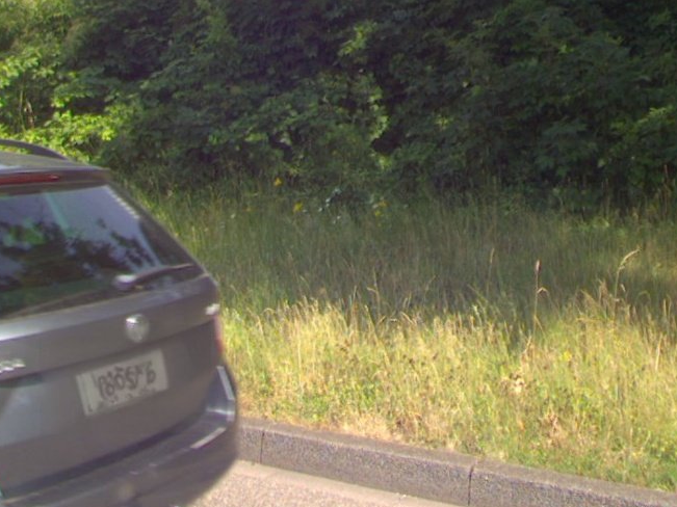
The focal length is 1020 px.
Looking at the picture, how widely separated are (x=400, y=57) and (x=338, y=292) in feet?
15.2

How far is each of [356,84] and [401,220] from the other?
7.92 ft

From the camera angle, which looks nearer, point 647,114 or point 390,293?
point 390,293

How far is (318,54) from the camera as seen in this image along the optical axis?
11.3 metres

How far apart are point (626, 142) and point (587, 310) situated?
13.4 feet

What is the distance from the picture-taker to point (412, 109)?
1117 cm

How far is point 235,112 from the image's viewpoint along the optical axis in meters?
10.9

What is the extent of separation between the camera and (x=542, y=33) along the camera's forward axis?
408 inches

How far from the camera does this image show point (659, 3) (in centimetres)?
1201

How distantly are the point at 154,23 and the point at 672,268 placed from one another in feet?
28.2

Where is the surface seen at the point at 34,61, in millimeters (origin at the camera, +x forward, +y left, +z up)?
(12048, 3693, 2224)

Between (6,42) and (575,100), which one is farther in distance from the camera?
(6,42)

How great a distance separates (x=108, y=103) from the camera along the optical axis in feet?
42.4

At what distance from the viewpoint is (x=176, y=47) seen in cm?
1238

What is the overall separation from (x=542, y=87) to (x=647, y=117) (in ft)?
3.47

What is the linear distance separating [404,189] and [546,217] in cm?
151

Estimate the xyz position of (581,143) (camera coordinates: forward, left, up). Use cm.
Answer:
(980, -229, 101)

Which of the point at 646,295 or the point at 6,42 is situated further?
the point at 6,42

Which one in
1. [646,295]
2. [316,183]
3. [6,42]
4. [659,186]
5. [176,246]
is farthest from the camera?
[6,42]

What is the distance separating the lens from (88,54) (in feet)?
42.2

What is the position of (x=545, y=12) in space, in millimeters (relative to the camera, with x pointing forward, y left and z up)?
(11212, -2276, 2565)

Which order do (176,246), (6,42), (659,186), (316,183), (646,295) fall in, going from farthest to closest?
1. (6,42)
2. (316,183)
3. (659,186)
4. (646,295)
5. (176,246)

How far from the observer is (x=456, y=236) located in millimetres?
9058
